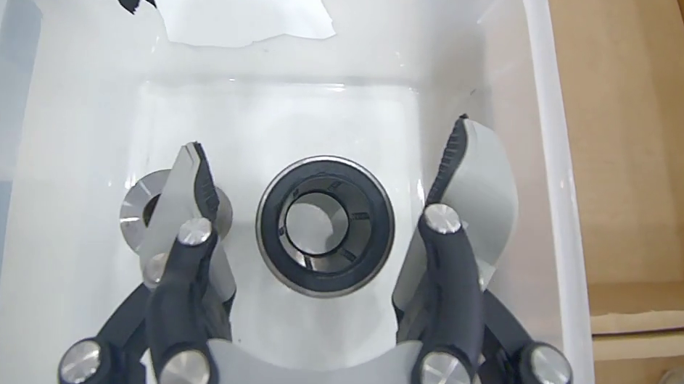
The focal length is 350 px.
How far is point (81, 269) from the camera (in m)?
0.173
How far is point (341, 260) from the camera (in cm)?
12.9
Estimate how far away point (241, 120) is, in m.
0.206
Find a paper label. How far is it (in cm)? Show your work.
Location: (241, 6)
Opposite edges: (156, 6), (324, 6)
Apparent span = 324 - 156 = 168 px
Real span ~ 7.1 cm
Depth = focal length * real span / apparent span = 350 * 7.1 / 168 = 14.8 cm
